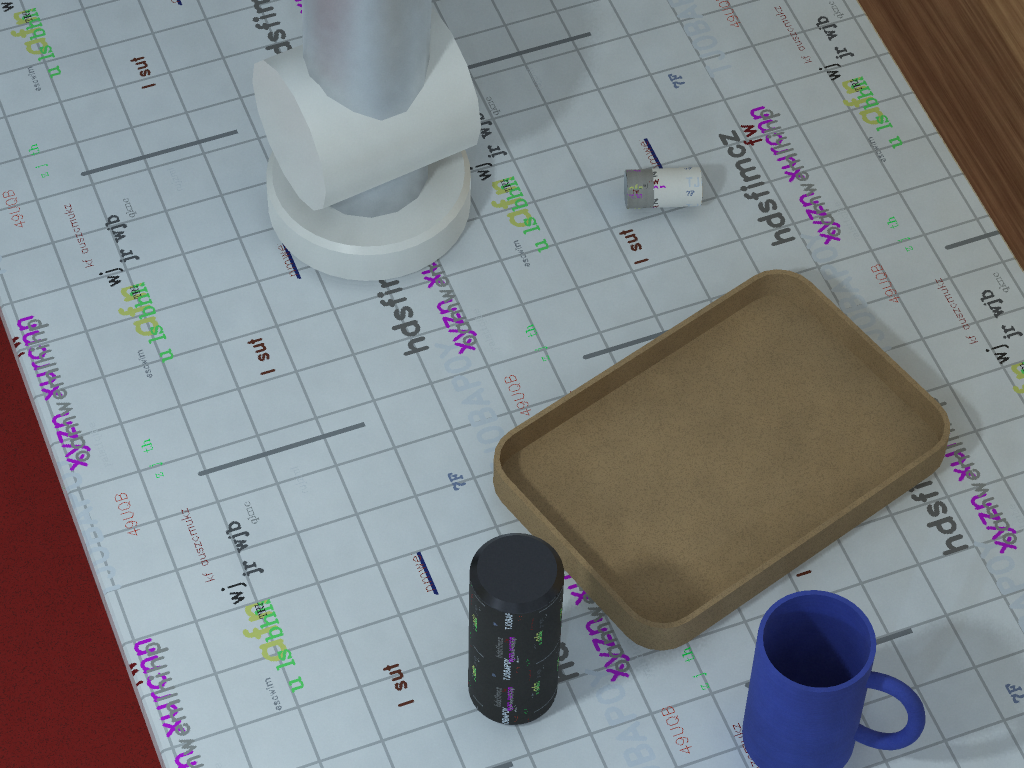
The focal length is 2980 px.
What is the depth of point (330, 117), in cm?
184.3
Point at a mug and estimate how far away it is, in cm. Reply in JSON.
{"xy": [819, 658], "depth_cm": 174.1}
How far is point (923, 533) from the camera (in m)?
1.841
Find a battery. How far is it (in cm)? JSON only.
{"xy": [663, 187], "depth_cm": 196.9}
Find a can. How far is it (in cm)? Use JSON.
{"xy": [514, 627], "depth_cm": 166.2}
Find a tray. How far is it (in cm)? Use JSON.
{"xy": [719, 457], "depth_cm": 186.7}
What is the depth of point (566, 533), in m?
1.832
